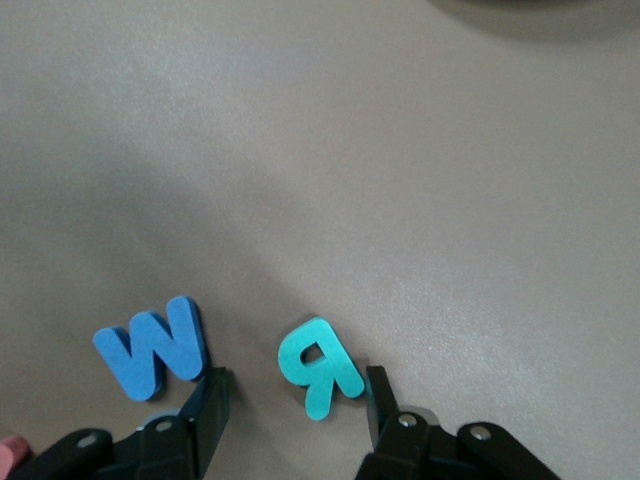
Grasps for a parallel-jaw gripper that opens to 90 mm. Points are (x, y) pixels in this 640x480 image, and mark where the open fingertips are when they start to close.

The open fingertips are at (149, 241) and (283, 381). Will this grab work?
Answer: No

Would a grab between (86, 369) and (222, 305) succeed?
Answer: Yes

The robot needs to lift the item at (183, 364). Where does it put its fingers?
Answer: [[120, 269], [199, 428]]

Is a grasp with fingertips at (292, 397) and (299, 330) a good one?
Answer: No

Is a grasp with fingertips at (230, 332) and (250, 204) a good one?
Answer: No

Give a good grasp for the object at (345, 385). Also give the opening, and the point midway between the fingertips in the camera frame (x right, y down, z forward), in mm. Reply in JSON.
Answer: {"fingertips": [[281, 307], [357, 421]], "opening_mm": 56, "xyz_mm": [-1, 50, 157]}

